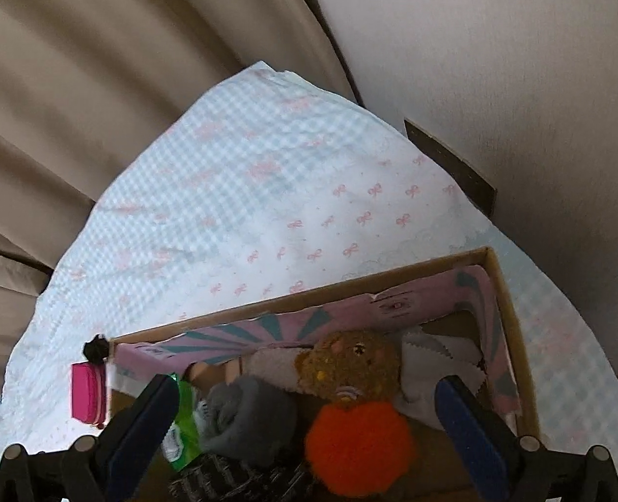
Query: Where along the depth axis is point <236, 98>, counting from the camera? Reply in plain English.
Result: 47 cm from the camera.
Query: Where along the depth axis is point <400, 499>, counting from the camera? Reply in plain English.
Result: 16 cm from the camera.
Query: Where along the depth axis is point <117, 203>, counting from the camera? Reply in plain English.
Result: 49 cm from the camera.
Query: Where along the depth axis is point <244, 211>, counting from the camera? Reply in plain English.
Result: 37 cm from the camera.
